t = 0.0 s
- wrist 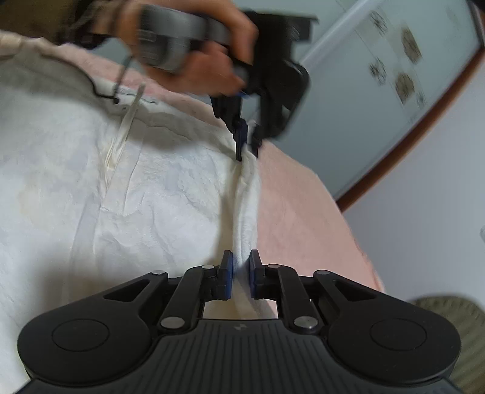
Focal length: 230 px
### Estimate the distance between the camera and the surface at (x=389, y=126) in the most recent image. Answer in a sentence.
The camera depth at the surface at (x=389, y=126) in the most recent image is 40.1 inches.

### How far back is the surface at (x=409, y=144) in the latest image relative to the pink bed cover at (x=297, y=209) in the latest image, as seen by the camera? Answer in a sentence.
The depth of the surface at (x=409, y=144) in the latest image exceeds that of the pink bed cover at (x=297, y=209) in the latest image by 26.2 inches.

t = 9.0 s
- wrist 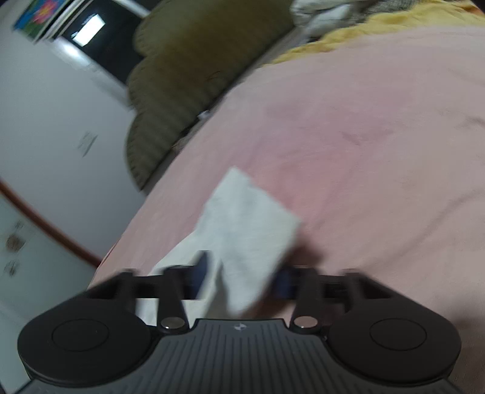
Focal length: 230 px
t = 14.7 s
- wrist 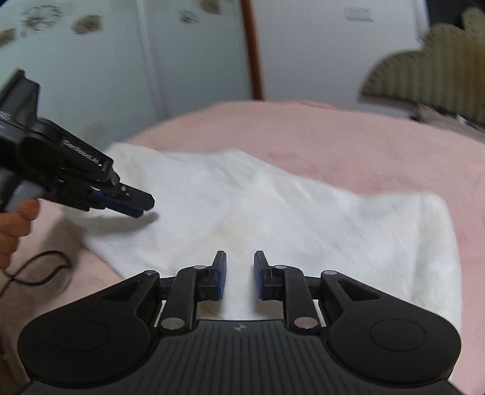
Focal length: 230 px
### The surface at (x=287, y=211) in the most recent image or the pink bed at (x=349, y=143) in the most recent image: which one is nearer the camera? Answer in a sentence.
From the camera's viewpoint, the closer of the surface at (x=287, y=211) in the most recent image and the pink bed at (x=349, y=143) in the most recent image is the surface at (x=287, y=211) in the most recent image.

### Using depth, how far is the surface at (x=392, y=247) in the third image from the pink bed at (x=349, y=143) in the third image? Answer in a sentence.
A string stretched from the surface at (x=392, y=247) in the third image to the pink bed at (x=349, y=143) in the third image would measure 11.2 inches.

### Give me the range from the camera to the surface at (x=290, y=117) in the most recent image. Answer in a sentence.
The camera sees the surface at (x=290, y=117) in the most recent image at a depth of 22.0 inches.

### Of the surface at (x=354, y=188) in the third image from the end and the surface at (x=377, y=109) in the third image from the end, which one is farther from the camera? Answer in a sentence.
Between the surface at (x=377, y=109) in the third image from the end and the surface at (x=354, y=188) in the third image from the end, the object deeper in the scene is the surface at (x=354, y=188) in the third image from the end.

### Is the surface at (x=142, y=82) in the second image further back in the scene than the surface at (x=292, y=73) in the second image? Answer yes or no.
Yes.

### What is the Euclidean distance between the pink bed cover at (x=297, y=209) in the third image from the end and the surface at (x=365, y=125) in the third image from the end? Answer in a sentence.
The surface at (x=365, y=125) in the third image from the end lies at a distance from the pink bed cover at (x=297, y=209) in the third image from the end of about 35.0 inches.

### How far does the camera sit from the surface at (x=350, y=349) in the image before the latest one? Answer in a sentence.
Measured from the camera, the surface at (x=350, y=349) in the image before the latest one is 1.7 inches away.

